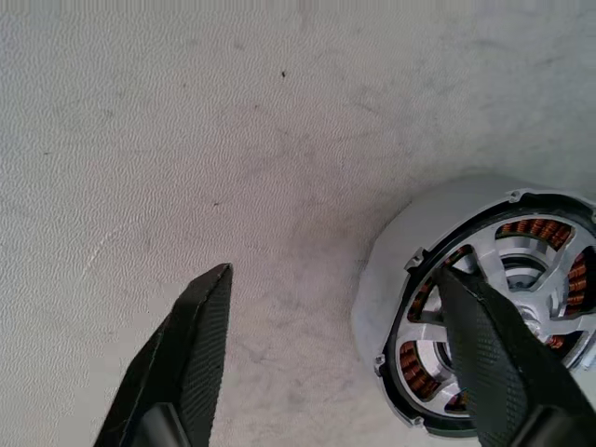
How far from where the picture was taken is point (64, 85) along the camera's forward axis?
0.309ft

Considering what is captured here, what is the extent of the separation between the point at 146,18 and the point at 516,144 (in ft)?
0.400

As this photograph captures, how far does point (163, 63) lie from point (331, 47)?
0.046 metres

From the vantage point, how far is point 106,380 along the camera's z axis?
12.5 cm

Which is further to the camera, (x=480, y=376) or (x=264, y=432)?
(x=264, y=432)

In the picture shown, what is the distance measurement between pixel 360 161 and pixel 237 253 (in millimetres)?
49

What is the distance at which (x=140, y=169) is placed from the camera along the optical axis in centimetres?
10.5

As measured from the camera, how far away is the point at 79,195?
4.10 inches

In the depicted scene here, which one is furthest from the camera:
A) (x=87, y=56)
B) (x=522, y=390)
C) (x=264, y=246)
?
(x=264, y=246)

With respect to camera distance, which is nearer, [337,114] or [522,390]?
[522,390]

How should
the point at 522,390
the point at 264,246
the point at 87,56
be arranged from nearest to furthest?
the point at 522,390
the point at 87,56
the point at 264,246

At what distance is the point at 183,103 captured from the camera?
101mm

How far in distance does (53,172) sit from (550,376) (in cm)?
12.5

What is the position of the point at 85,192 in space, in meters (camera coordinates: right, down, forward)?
(-0.060, -0.009, 0.104)

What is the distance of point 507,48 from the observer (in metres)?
0.115

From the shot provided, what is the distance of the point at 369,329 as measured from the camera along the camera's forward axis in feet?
0.386

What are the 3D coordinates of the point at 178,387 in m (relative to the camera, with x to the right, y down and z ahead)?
(-0.020, 0.028, 0.062)

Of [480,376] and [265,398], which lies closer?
[480,376]

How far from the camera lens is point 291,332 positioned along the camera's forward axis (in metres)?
0.134

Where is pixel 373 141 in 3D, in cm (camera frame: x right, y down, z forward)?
(2.5, -2.6, 11.6)

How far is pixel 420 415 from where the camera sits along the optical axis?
0.392 feet

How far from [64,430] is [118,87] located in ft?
0.385

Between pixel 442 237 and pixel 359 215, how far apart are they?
2.9 cm
